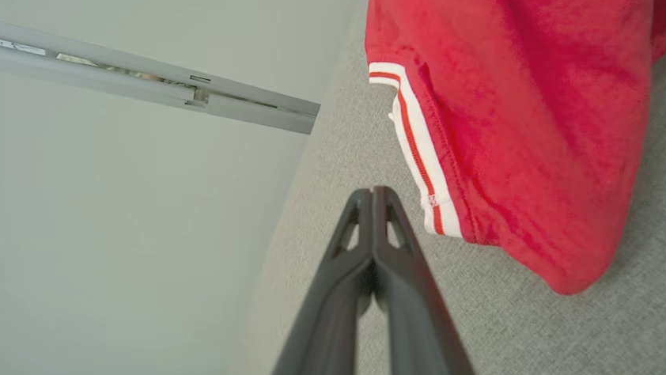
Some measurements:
If you stretched a string from point x=588, y=235 straight to point x=569, y=166, how long would it be, in cm? -> 2.5 centimetres.
Tell me the distance from the viewpoint to point x=569, y=166. I need it in cm. -> 12.5 centimetres.
Is point x=247, y=25 at less than 40 centimetres from the camera? -> No.
depth of point x=588, y=235
I need it in cm. -> 12.7 centimetres.
